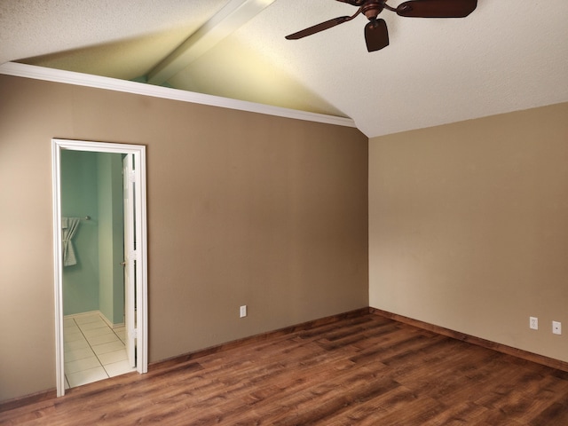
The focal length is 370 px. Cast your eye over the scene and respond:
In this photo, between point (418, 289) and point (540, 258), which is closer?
point (540, 258)

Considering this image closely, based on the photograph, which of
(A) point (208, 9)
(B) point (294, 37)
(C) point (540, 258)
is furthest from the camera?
(C) point (540, 258)

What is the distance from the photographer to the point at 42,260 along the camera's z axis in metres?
2.78

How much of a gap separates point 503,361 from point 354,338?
4.60 feet

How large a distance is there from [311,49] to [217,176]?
4.79 feet

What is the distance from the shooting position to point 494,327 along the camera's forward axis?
3.73m

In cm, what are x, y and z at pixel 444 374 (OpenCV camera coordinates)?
(137, 138, 321)

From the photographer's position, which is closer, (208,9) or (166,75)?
(208,9)

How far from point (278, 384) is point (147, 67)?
11.9ft

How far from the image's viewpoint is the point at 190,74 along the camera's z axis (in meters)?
4.43

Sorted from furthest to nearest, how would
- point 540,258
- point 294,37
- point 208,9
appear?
point 540,258 > point 208,9 > point 294,37

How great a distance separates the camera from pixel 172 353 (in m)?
3.41

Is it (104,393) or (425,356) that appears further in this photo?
(425,356)

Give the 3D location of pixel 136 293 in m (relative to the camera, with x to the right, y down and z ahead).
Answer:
(-1.29, 0.70, 3.26)

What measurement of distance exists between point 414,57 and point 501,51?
2.16 ft

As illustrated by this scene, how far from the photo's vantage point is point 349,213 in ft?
15.6

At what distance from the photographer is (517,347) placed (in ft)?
11.7

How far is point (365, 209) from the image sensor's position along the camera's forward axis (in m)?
4.96

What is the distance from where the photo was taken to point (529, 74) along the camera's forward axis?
3064 millimetres

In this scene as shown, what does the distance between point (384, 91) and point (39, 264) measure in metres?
3.47

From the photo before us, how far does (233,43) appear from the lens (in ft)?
12.1

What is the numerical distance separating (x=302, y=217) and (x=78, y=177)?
9.56 ft

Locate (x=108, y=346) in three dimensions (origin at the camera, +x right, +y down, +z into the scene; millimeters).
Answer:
(-1799, 1371, 3846)
